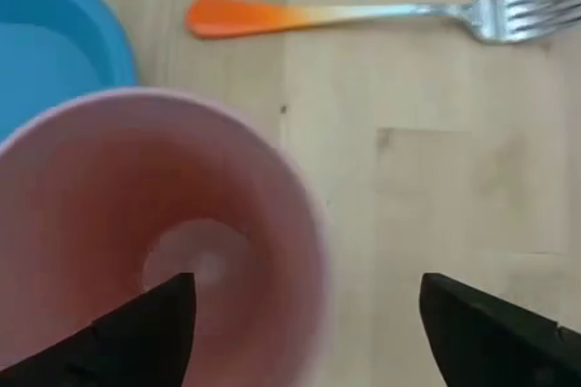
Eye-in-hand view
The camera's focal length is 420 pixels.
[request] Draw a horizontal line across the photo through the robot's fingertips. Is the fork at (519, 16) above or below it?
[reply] above
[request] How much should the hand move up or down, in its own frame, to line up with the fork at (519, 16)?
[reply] 7.6 cm up
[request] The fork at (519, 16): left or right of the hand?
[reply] right
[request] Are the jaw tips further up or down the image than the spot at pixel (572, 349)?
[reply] up
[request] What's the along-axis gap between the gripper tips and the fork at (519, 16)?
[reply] 12.8 cm
